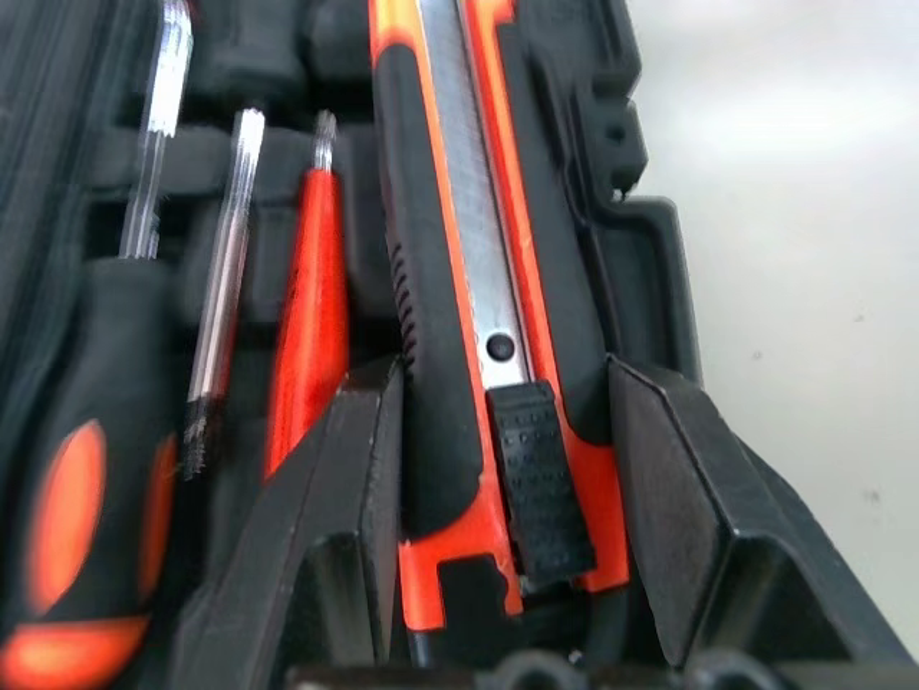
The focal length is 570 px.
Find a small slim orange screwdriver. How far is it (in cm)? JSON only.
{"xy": [310, 360], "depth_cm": 10.0}
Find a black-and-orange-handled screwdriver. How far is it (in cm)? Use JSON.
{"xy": [94, 509], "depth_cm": 8.8}
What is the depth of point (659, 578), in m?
0.08
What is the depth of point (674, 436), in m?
0.07
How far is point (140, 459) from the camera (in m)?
0.09
